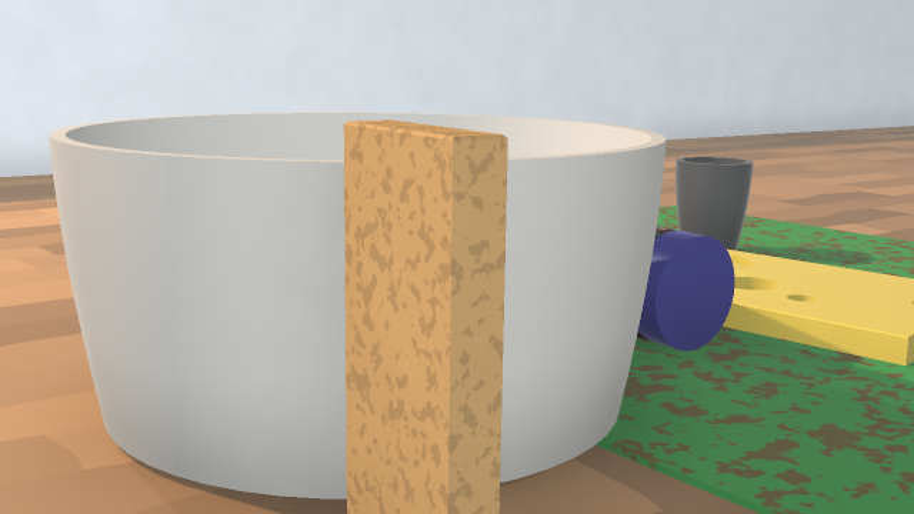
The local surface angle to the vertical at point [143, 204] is 3 deg.
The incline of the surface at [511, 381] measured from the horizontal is 82 deg.
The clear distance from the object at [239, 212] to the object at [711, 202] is 22 centimetres.
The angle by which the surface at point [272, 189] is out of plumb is 2 deg.
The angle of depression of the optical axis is 11 deg.
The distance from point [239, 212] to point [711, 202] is 43 centimetres.
